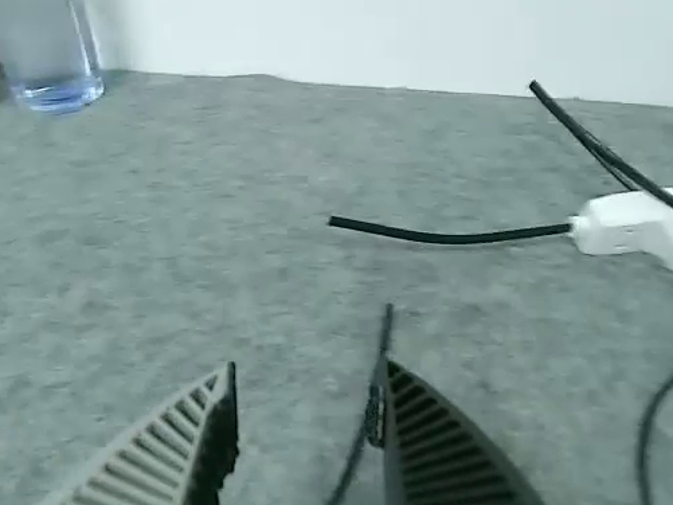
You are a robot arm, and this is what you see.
Measure the surface at (329, 316) to the surface at (511, 267), straight line.
[A] 6.3 cm
[B] 15.9 cm
[C] 10.0 cm
[D] 4.0 cm
C

Does the surface at (434, 156) sit beyond the 20 cm mark from the camera?
[A] No
[B] Yes
B

Is the surface at (511, 422) further back in the scene than the surface at (67, 262)?
[A] No
[B] Yes
A

For this image, determine the depth of the surface at (208, 412).
[A] 41.6 cm
[B] 5.5 cm
[C] 10.8 cm
[D] 21.2 cm
C

Measure the surface at (630, 286) to the surface at (208, 412), straight line.
[A] 14.6 cm
[B] 8.1 cm
[C] 26.5 cm
[D] 4.5 cm
C

The surface at (329, 316) — depth?
[A] 29.6 cm
[B] 6.9 cm
[C] 14.3 cm
A

What distance is the surface at (630, 286) from the camera at?
[A] 15.3 cm
[B] 31.3 cm
B

